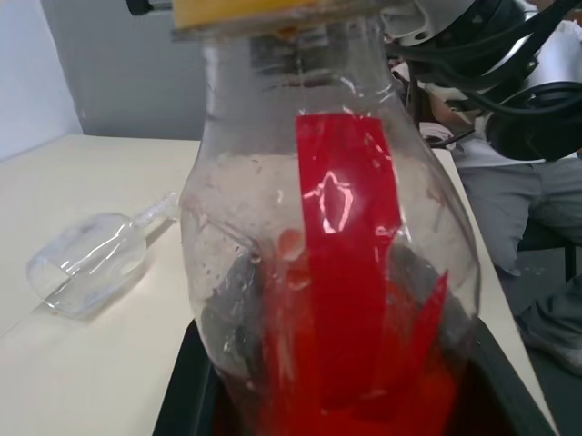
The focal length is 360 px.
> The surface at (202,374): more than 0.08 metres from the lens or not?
no
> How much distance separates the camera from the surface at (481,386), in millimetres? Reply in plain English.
Along the camera's viewing axis, the surface at (481,386) is 65 millimetres out.
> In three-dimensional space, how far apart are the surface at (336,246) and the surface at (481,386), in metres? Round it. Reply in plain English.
Measured in 3D, the distance from the surface at (336,246) to the surface at (481,386) is 0.04 metres.
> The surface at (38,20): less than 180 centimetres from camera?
yes
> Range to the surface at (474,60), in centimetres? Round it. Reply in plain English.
Relative to the camera, the surface at (474,60) sits at a depth of 23 centimetres.
